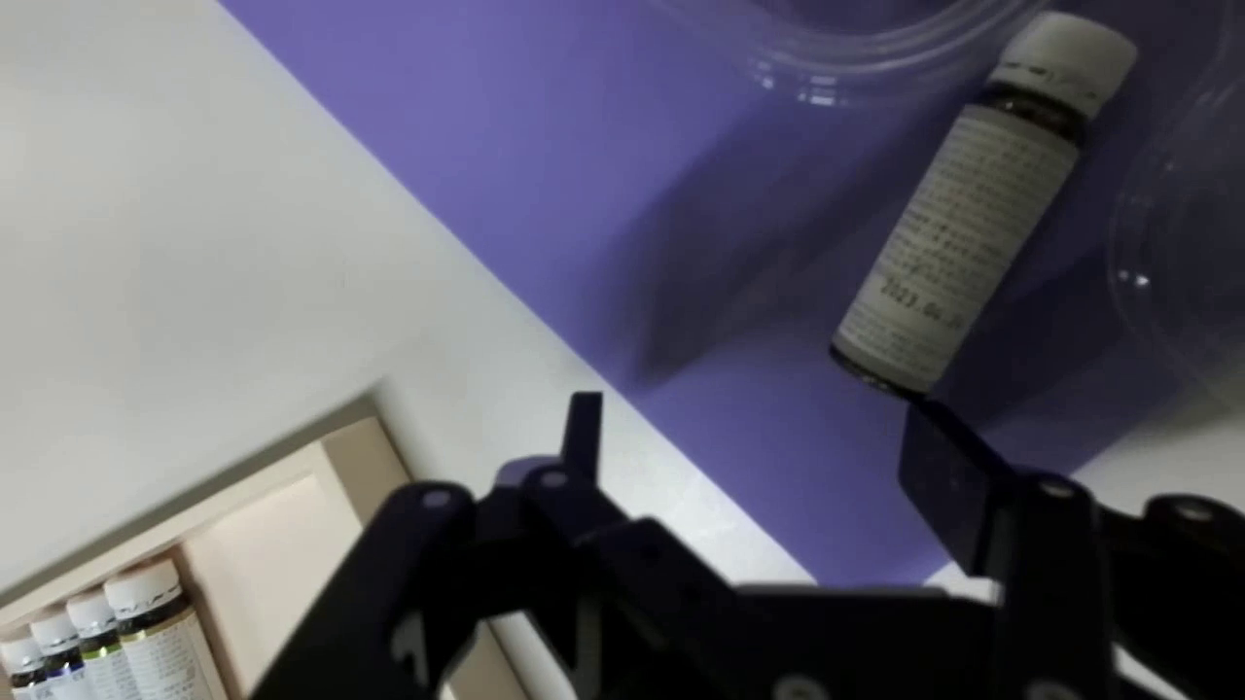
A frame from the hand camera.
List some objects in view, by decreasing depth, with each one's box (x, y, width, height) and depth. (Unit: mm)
- small bottle with white cap: [29, 609, 65, 91]; 273 mm
- small bottle with white cap: [66, 588, 75, 112]; 265 mm
- small bottle with white cap: [104, 559, 123, 141]; 257 mm
- light wooden tray: [0, 418, 525, 282]; 256 mm
- purple paper sheet: [225, 0, 992, 584]; 184 mm
- clear plastic container: [651, 0, 397, 106]; 167 mm
- clear plastic container: [1108, 3, 137, 407]; 155 mm
- small bottle with white cap: [830, 13, 307, 385]; 143 mm

